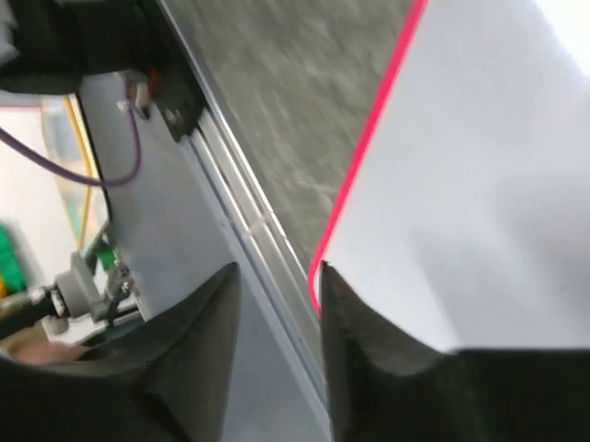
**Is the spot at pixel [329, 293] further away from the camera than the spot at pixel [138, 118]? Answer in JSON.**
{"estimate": false}

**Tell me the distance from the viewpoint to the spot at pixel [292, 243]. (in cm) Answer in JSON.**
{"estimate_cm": 31.9}

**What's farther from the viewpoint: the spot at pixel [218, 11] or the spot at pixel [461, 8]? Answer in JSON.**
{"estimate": "spot at pixel [218, 11]"}

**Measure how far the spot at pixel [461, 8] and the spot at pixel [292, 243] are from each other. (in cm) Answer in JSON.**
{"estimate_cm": 19.3}

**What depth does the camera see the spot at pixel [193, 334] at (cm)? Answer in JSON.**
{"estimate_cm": 8.9}

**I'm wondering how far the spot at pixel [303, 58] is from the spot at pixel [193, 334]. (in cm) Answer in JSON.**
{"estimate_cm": 19.9}

